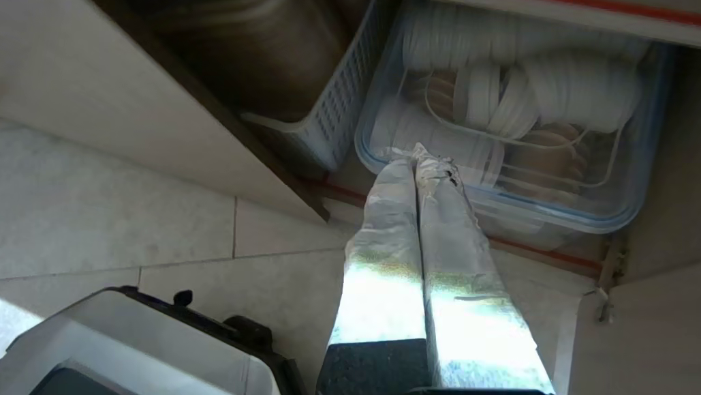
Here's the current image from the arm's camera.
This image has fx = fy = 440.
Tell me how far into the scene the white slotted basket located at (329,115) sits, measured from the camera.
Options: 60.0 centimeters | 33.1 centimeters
60.0 centimeters

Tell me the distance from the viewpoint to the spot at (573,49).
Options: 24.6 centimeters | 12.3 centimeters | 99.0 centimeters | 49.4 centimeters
49.4 centimeters

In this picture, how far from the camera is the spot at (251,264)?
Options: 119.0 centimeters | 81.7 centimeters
81.7 centimeters

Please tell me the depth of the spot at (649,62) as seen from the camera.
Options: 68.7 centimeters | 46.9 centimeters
46.9 centimeters

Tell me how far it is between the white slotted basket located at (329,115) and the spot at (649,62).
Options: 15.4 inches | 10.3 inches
15.4 inches

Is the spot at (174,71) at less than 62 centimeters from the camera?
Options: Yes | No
Yes

